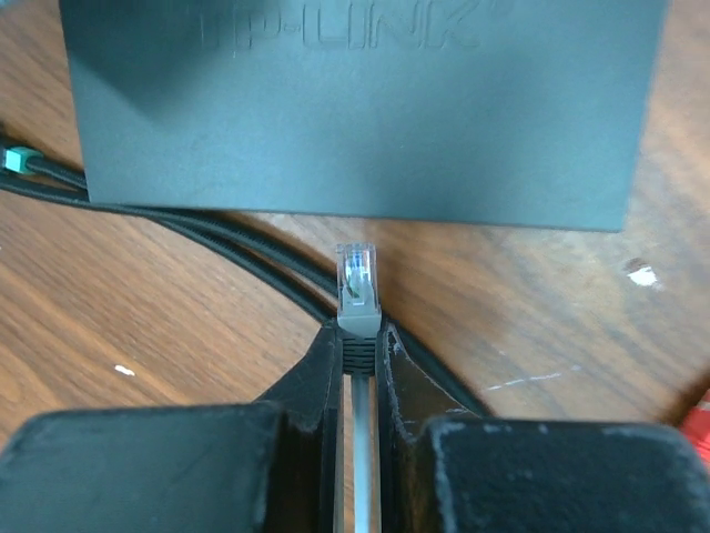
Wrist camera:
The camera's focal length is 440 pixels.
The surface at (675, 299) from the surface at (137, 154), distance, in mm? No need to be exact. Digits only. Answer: 174
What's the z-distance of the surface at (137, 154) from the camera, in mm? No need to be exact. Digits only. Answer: 131
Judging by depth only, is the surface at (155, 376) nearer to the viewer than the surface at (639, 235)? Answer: No
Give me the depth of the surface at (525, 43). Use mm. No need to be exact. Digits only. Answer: 103
